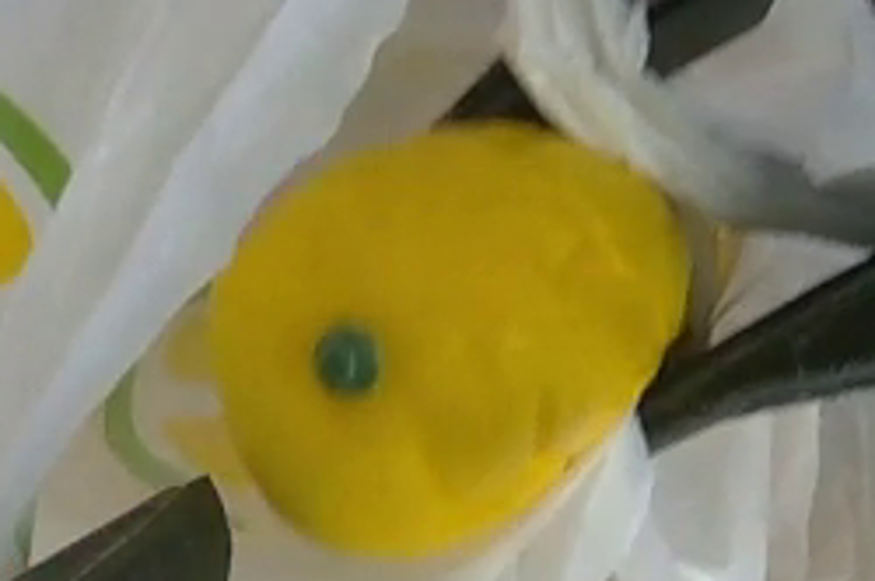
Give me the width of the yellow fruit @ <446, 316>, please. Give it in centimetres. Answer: ~5.5 centimeters
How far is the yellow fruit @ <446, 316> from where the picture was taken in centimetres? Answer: ~14.5 centimeters
